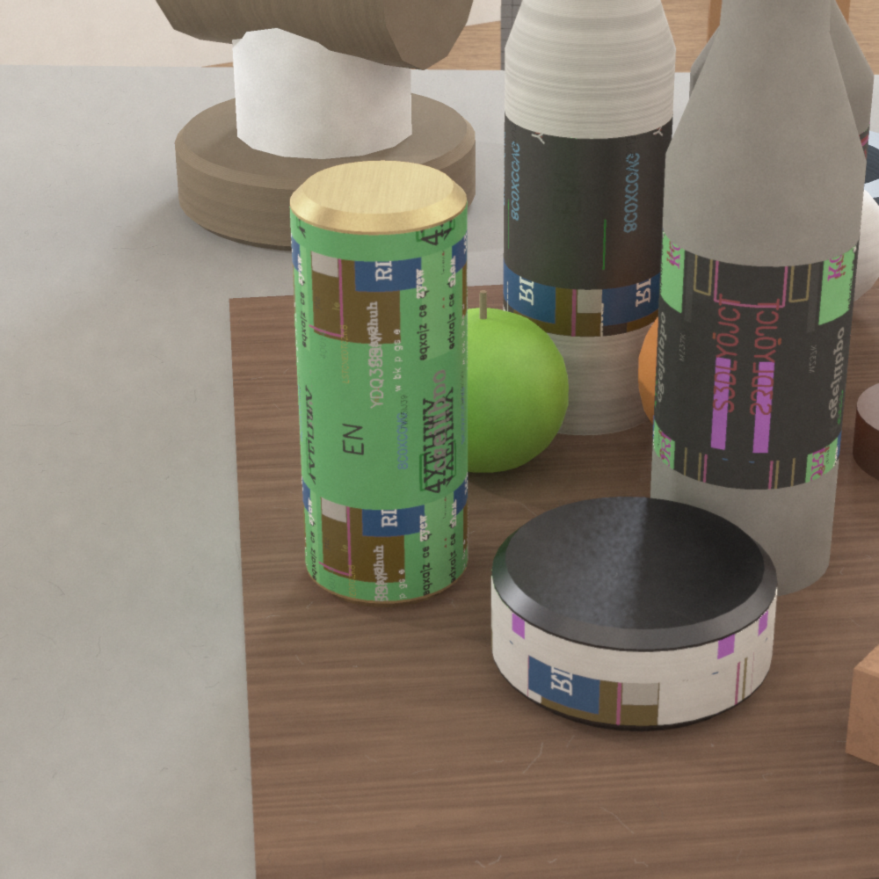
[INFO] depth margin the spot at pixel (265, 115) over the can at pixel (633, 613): 34.2cm
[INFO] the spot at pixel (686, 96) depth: 111.5cm
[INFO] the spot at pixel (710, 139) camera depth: 60.0cm
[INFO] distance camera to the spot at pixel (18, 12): 384.6cm
